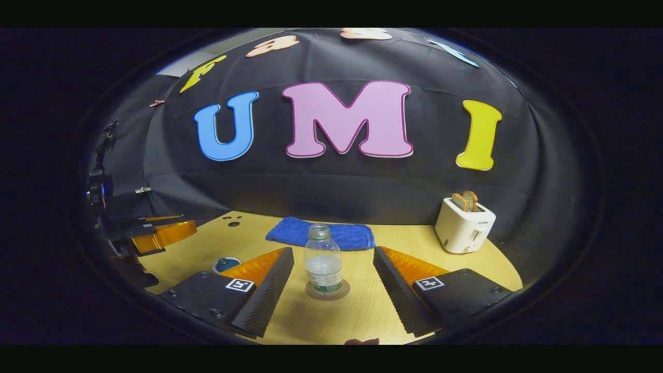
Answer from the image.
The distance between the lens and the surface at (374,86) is 41.7 centimeters.
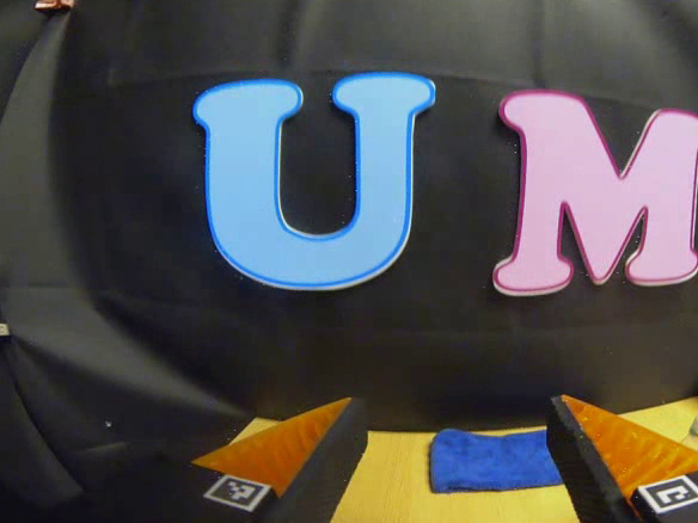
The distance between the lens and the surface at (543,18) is 37.9 centimeters.
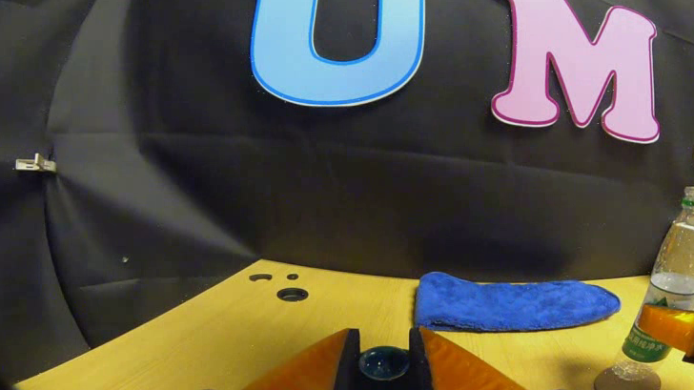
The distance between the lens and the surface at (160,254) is 59.0 centimeters.
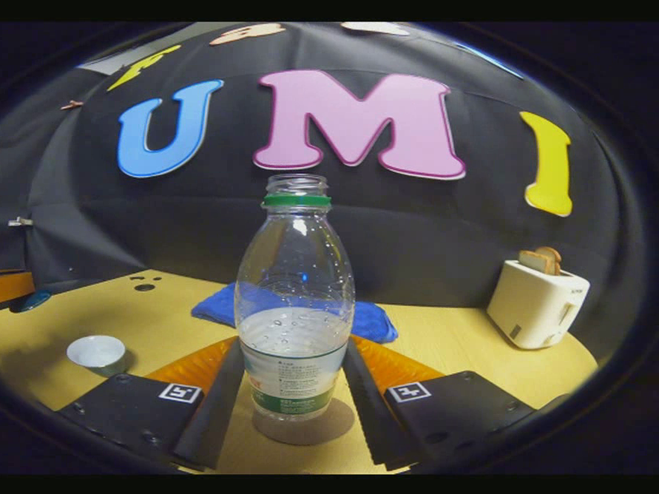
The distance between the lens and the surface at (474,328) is 40.6 centimeters.
